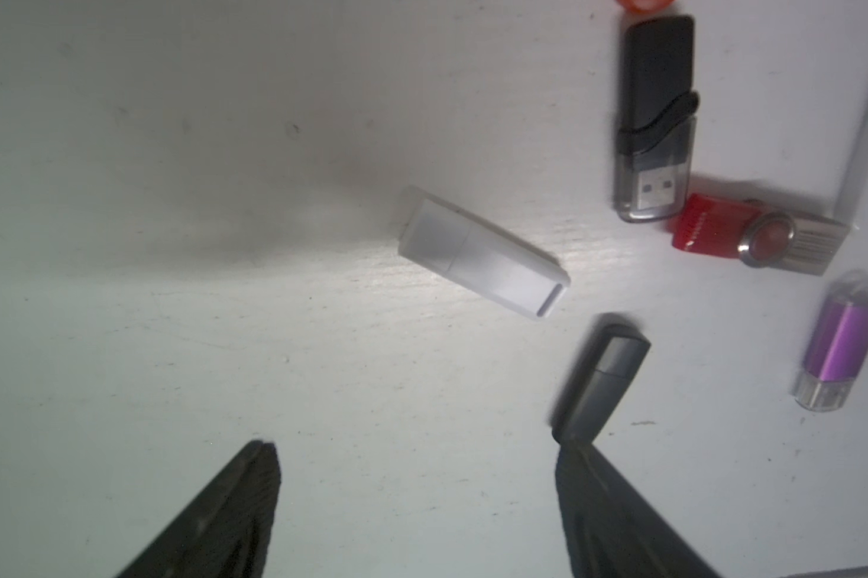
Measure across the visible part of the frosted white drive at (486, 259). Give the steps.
True span ~ 5.5 cm
Opposite edges: (408, 221), (560, 295)
Span in the image = sqrt((560 - 408)**2 + (295 - 221)**2) = 169 px
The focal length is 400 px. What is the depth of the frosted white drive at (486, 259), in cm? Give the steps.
Depth = focal length * true span / span in the image = 400 * 5.5 / 169 = 13.0 cm
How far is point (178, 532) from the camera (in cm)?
6.6
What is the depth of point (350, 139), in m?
0.12
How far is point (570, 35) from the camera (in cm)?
11.0
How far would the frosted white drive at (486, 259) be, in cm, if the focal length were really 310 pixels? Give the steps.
Depth = focal length * true span / span in the image = 310 * 5.5 / 169 = 10.1 cm
